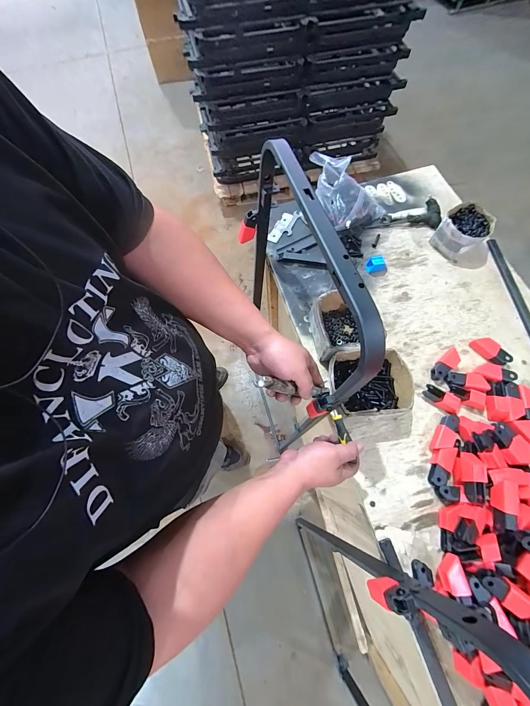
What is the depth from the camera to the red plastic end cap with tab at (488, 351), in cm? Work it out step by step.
Edge pixels: (474, 339), (508, 364)
Real size parallel to the image plane ≈ 9.7 cm
Size in the image = √((508 - 474)² + (364 - 339)²) = 42 px
Focal length ≈ 280 px
Distance from the camera = focal length × real size / size in the image = 280 × 9.7 / 42 = 64.7 cm
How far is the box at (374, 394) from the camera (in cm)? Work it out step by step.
Edge pixels: (329, 380), (413, 381)
Real size parallel to the image plane ≈ 18.3 cm
Size in the image = √((413 - 329)² + (381 - 380)²) = 84 px
Distance from the camera = focal length × real size / size in the image = 280 × 18.3 / 84 = 61.0 cm
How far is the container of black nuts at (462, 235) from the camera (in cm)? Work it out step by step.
Edge pixels: (484, 209), (450, 262)
Real size parallel to the image plane ≈ 17.2 cm
Size in the image = √((484 - 450)² + (262 - 209)²) = 63 px
Distance from the camera = focal length × real size / size in the image = 280 × 17.2 / 63 = 76.4 cm
